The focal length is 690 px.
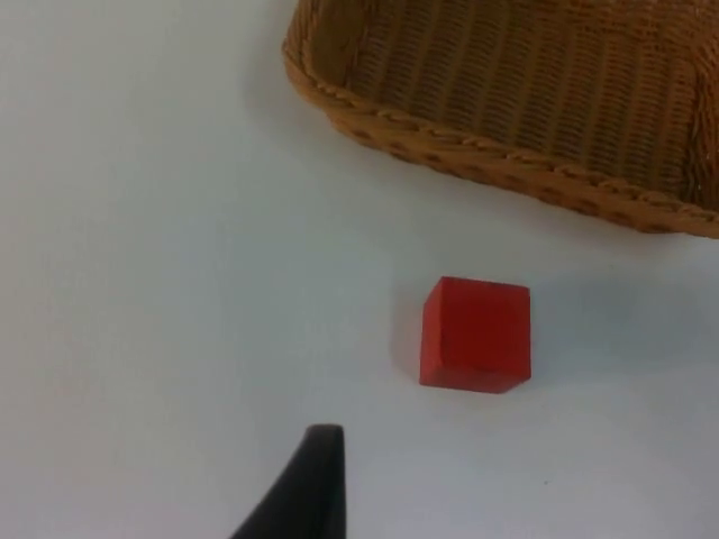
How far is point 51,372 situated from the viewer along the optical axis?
365 millimetres

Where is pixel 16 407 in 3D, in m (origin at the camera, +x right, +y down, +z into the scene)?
(-0.178, 0.064, 0.357)

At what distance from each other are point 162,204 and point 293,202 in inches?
3.02

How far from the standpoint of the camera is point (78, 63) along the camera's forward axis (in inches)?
17.05

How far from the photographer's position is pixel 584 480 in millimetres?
379

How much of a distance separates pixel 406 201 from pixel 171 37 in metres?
0.186

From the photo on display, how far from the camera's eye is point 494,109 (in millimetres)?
445

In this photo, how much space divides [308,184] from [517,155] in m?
0.128

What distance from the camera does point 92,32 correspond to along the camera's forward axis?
44.3cm

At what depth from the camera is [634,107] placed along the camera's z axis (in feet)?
1.507

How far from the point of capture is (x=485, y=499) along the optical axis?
369 mm

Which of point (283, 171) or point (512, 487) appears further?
point (283, 171)

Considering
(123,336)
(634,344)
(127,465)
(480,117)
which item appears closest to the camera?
(127,465)

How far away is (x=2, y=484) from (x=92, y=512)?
0.046 m

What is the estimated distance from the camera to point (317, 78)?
1.213ft

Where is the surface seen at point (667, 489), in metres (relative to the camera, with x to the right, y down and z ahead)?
(0.167, 0.114, 0.383)

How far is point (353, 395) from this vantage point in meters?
0.380

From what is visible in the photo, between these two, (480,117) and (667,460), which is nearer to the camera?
(667,460)

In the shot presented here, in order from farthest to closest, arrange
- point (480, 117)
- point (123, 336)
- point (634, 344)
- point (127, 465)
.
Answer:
point (480, 117)
point (634, 344)
point (123, 336)
point (127, 465)

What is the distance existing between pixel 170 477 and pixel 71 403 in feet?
0.213

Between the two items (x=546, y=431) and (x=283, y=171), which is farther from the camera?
(x=283, y=171)

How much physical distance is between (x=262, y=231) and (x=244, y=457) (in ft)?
0.427

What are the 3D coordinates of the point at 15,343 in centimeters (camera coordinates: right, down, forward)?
(-18.5, 3.2, 36.8)
